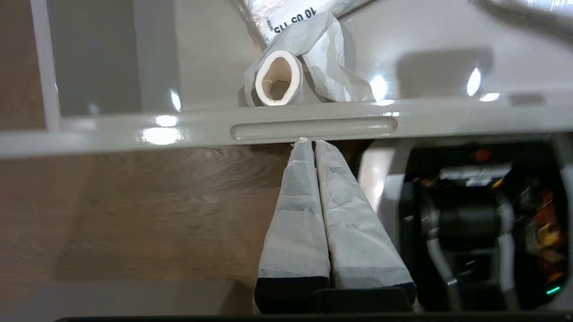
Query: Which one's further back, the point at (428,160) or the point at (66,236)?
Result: The point at (66,236)
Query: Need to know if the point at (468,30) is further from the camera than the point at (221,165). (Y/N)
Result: N
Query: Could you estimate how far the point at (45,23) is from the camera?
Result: About 28.9 centimetres
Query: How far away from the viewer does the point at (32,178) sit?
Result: About 87.2 centimetres
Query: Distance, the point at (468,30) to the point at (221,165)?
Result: About 64.9 centimetres
